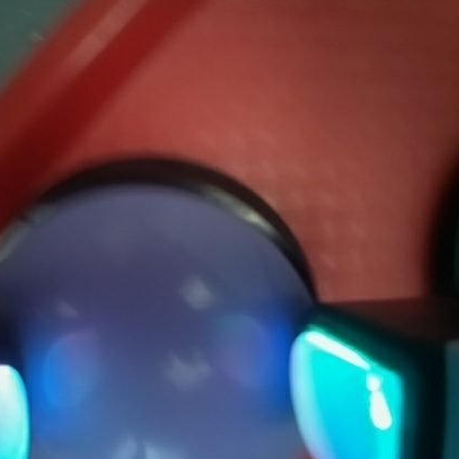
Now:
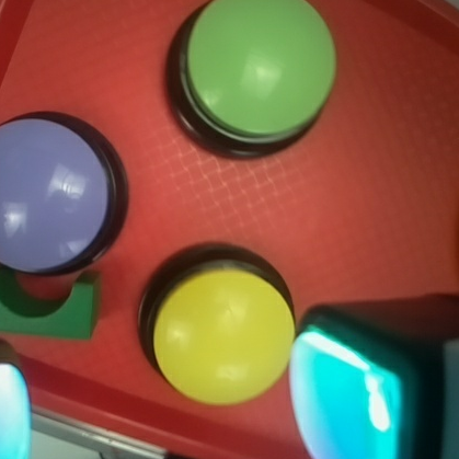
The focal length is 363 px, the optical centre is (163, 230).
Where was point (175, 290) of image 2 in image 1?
out of view
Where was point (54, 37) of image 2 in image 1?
[277, 34]
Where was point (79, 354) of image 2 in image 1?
out of view
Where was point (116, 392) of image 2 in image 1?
out of view
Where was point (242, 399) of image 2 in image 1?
out of view
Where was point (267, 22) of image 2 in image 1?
out of view
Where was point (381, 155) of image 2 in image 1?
out of view
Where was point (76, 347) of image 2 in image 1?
out of view
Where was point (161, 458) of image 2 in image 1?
out of view
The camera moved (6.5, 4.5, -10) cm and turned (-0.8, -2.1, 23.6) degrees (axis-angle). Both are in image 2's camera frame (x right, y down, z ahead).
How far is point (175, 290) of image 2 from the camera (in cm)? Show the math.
In image 1: out of view, so can't triangulate
Estimated depth ~ 16.8 cm
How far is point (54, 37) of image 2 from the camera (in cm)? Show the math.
In image 1: (277, 34)
Lens distortion: too large to triangulate
Estimated depth ~ 18.2 cm
